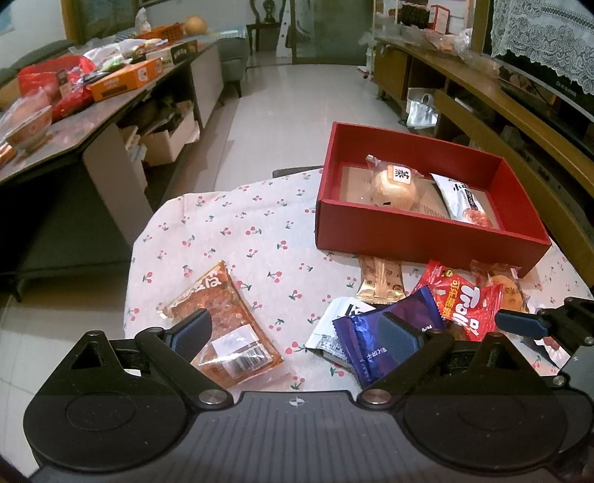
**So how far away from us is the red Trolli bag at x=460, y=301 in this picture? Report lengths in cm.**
It's 24.0 centimetres away.

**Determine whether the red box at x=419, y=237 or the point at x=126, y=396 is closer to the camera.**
That would be the point at x=126, y=396.

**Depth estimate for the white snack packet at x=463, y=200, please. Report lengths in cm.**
Roughly 32.1 centimetres from the viewpoint.

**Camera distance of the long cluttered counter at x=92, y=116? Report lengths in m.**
Roughly 0.353 metres.

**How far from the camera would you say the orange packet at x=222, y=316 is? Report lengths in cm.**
I'd estimate 22.7 centimetres.

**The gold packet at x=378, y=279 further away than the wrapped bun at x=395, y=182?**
Nope.

